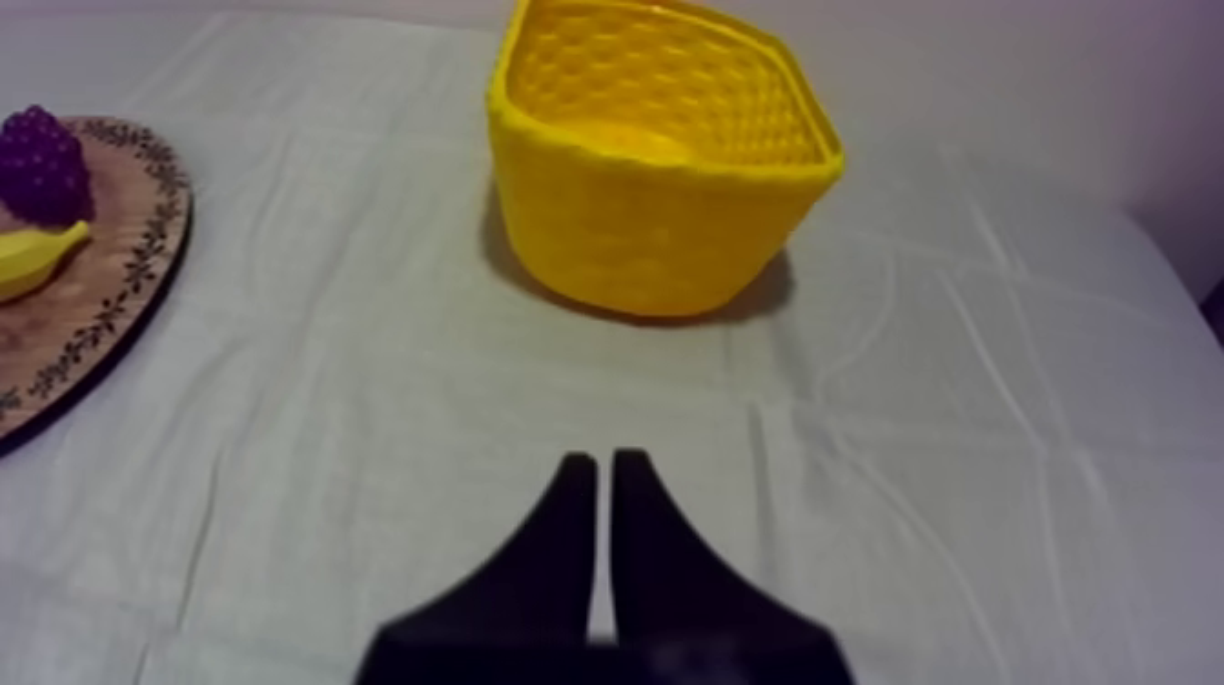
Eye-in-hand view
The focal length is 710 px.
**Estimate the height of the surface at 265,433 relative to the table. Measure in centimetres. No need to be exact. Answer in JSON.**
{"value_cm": 0}

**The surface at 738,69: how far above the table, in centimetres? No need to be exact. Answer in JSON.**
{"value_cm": 7}

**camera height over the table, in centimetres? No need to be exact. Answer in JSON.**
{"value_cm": 26}

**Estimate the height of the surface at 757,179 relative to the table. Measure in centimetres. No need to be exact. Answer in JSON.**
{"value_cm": 10}

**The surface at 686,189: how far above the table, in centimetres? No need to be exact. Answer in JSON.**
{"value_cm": 9}

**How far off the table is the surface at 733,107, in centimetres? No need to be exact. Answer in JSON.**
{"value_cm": 5}

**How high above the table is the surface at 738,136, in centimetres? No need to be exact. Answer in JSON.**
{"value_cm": 4}

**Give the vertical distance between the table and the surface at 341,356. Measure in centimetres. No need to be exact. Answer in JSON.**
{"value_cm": 0}

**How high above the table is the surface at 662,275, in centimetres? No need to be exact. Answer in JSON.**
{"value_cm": 4}

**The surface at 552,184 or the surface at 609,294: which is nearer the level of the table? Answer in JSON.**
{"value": "surface at 609,294"}

